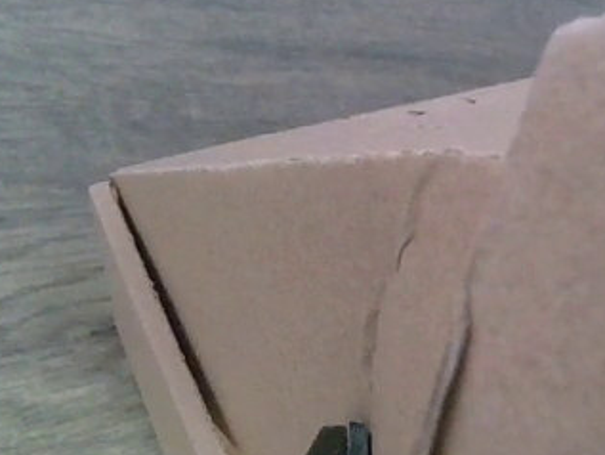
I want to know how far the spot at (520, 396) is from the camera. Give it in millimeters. The spot at (520, 396) sits about 67 mm away.
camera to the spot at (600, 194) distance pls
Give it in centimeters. The camera is 6.5 cm from the spot at (600, 194).
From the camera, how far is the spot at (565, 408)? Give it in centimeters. Estimated at 6.2 cm.
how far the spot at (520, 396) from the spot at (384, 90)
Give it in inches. That's roughly 9.8 in.
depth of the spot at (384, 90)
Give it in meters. Maybe 0.305 m.
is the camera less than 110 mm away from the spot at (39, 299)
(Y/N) N
